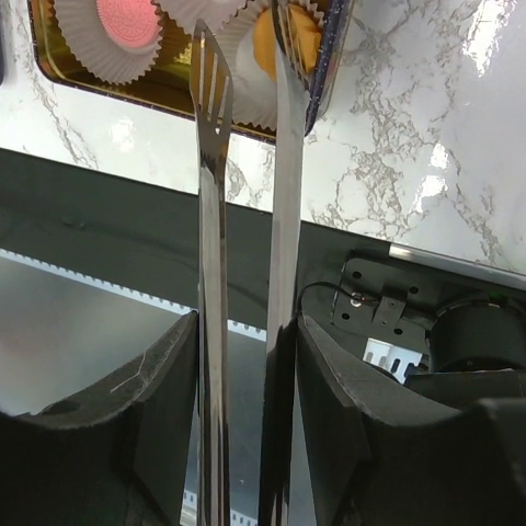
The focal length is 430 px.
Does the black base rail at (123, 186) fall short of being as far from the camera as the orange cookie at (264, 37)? no
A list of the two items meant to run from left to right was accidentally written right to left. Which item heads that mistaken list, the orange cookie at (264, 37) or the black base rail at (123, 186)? the orange cookie
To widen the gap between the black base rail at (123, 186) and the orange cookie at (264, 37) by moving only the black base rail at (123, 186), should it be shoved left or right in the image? left
